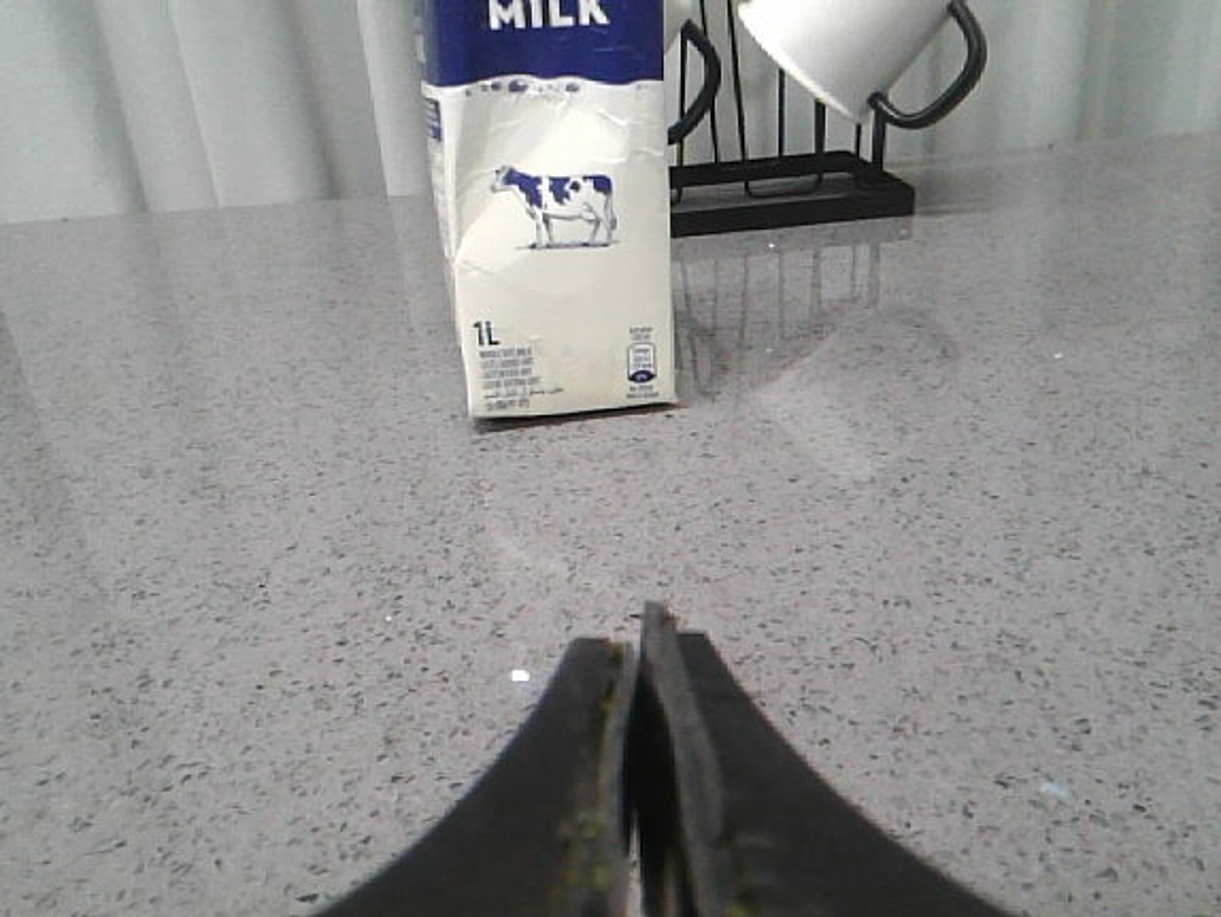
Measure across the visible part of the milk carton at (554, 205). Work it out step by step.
Physical size ~ 7.2 cm
Endpoints: (439, 209), (666, 202)
Apparent size = sqrt((666 - 439)**2 + (209 - 202)**2) = 227 px
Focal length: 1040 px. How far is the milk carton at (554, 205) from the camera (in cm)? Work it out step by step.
Distance from the camera = focal length * physical size / apparent size = 1040 * 7.2 / 227 = 33.0 cm
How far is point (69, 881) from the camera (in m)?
0.20
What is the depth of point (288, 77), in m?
0.71
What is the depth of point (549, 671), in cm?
24.2
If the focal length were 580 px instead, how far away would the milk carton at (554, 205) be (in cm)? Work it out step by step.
Distance from the camera = focal length * physical size / apparent size = 580 * 7.2 / 227 = 18.4 cm
